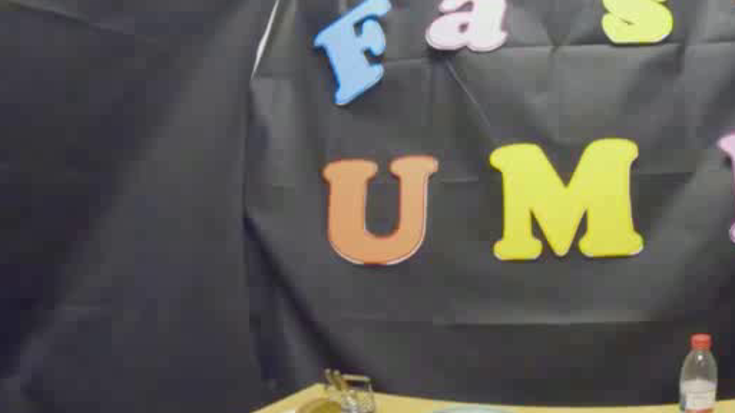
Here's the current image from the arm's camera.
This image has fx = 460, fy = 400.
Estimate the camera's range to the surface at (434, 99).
I'd estimate 46.1 inches.
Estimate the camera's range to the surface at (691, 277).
I'd estimate 32.5 inches.
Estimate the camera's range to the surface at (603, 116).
I'd estimate 38.1 inches.
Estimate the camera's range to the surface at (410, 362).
I'd estimate 43.1 inches.
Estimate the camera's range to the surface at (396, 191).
I'd estimate 46.5 inches.
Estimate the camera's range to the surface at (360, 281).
I'd estimate 46.3 inches.
